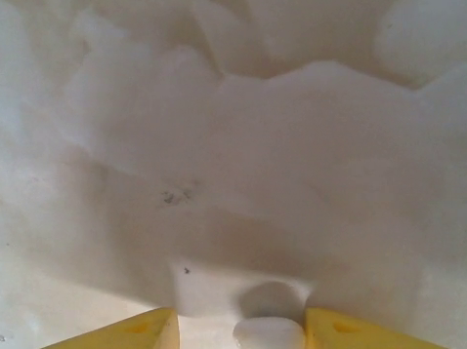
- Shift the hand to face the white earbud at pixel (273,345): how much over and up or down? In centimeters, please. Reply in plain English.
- The planar move that aligns the end effector with the white earbud at pixel (273,345) is 0.8 centimetres right and 0.2 centimetres down.
